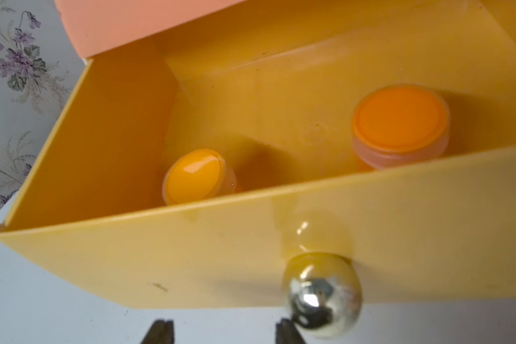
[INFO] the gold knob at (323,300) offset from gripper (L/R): Right 29mm
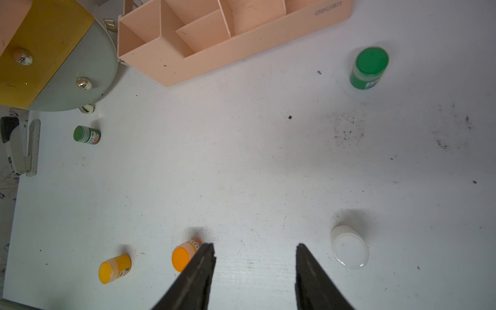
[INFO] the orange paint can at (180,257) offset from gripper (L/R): Left 97mm
